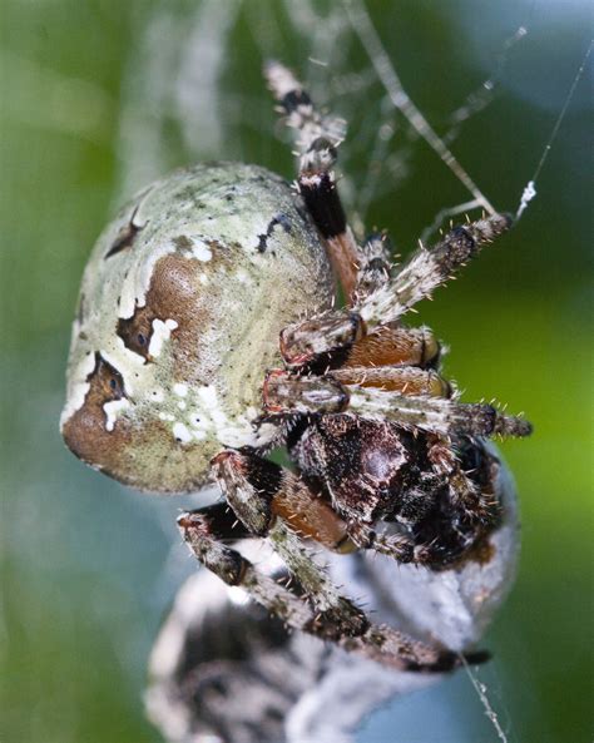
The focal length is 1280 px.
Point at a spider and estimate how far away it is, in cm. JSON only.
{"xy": [287, 377], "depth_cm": 4.6}
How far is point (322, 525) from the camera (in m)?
0.049
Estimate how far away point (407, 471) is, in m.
0.046
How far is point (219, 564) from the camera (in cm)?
4.9
